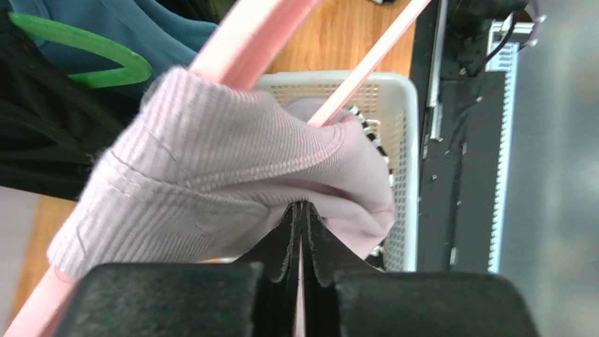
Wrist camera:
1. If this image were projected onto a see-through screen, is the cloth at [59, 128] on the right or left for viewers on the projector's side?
left
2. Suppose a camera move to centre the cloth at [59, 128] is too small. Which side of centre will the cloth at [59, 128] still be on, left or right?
left
